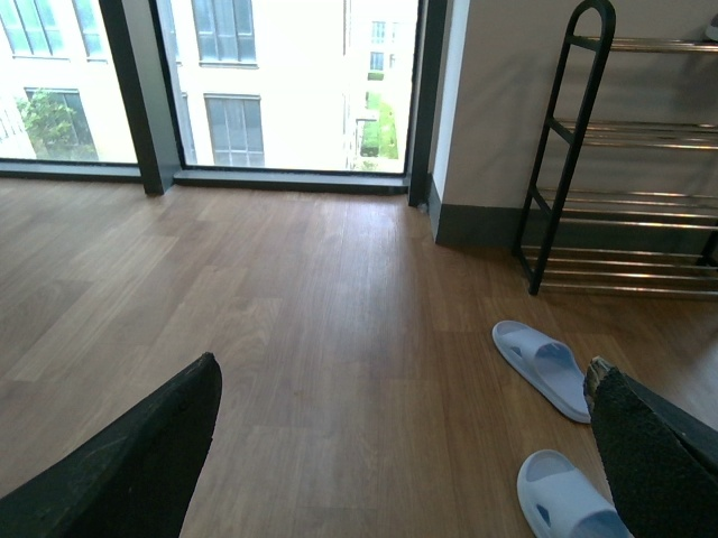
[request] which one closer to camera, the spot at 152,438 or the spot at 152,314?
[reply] the spot at 152,438
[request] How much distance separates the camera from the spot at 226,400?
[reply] roughly 29 in
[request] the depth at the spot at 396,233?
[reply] roughly 49 in
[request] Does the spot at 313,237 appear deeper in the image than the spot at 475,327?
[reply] yes
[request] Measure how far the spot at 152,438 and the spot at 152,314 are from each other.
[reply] roughly 38 in
